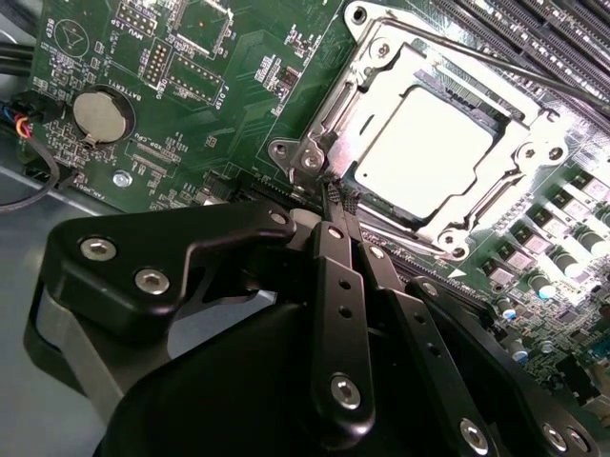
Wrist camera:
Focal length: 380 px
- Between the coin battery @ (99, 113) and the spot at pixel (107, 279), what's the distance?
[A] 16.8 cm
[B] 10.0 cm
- B
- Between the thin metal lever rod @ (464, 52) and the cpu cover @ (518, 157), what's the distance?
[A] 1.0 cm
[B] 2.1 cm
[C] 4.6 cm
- C
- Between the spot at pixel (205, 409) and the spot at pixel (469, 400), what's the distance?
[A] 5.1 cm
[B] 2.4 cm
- A
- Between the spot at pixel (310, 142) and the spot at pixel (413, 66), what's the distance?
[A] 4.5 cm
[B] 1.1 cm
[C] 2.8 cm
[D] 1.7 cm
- A
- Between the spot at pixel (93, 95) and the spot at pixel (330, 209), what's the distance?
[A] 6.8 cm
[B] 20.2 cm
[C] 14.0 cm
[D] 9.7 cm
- D
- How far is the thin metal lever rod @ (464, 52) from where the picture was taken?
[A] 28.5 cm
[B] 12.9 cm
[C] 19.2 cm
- B
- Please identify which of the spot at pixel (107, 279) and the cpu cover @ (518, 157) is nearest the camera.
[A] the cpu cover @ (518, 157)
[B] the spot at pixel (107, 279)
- B
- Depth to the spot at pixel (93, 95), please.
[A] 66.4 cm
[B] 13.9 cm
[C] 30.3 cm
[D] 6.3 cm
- B
